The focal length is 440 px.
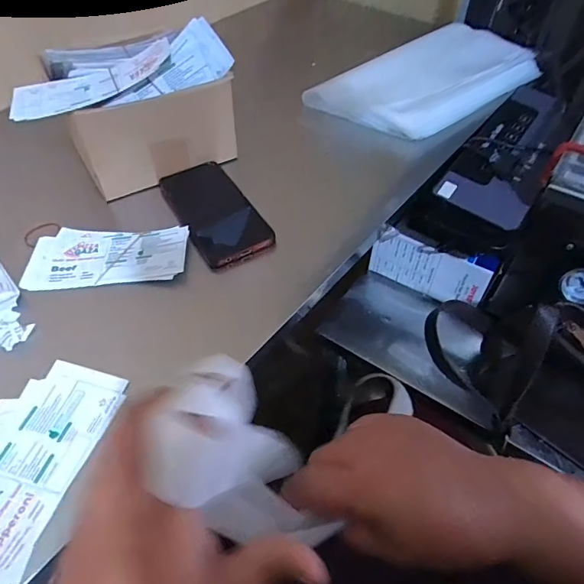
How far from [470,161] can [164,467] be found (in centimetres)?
51.6

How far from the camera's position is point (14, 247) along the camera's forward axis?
18.53 inches

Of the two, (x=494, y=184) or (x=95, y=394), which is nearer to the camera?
(x=95, y=394)

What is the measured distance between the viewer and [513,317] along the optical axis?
53.2 centimetres

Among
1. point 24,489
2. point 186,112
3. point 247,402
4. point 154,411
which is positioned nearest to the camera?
point 154,411

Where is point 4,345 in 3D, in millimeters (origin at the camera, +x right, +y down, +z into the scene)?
(-254, 48, 388)

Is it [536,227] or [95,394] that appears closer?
[95,394]

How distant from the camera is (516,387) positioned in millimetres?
518

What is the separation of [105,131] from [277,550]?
0.446m

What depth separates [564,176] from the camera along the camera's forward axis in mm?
479

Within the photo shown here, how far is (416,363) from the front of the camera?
0.611 m

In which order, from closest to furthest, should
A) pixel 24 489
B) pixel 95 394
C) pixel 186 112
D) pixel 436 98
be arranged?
1. pixel 24 489
2. pixel 95 394
3. pixel 186 112
4. pixel 436 98

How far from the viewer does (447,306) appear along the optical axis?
621mm

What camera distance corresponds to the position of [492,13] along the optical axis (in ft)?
3.233

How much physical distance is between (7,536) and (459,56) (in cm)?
80.2

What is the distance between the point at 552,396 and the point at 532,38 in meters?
0.926

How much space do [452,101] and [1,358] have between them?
632 mm

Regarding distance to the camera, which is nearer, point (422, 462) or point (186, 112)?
point (422, 462)

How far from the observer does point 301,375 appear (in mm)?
654

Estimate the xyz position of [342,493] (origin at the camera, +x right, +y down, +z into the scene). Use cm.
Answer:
(2.7, 10.7, 23.3)

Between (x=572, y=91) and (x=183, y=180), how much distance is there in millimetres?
988

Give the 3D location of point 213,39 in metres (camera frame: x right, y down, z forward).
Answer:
(-0.083, -0.267, 0.464)

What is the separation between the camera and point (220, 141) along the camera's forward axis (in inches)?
21.45
